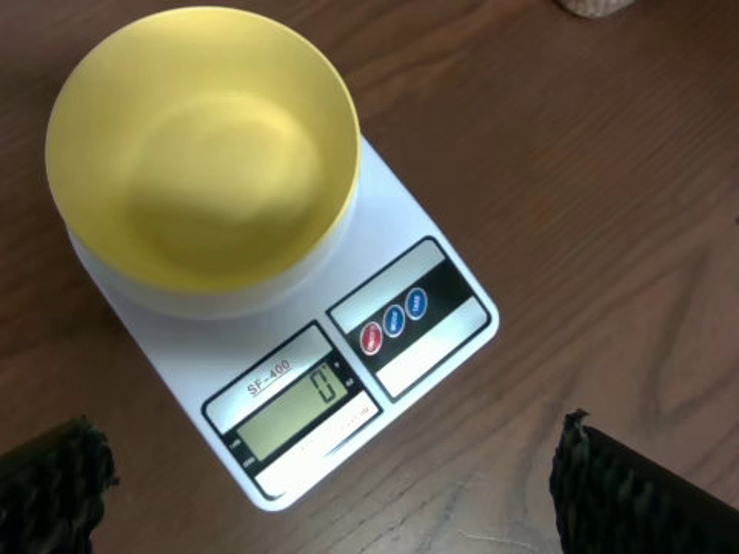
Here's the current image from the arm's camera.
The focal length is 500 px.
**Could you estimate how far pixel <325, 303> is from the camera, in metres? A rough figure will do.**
0.24m.

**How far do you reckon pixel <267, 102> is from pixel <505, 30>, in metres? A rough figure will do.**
0.18m.

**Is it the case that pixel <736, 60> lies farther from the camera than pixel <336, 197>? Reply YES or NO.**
YES.

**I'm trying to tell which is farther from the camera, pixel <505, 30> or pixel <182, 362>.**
Pixel <505, 30>.

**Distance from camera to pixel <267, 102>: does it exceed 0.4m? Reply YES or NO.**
NO.

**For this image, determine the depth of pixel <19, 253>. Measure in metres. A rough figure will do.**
0.25m.

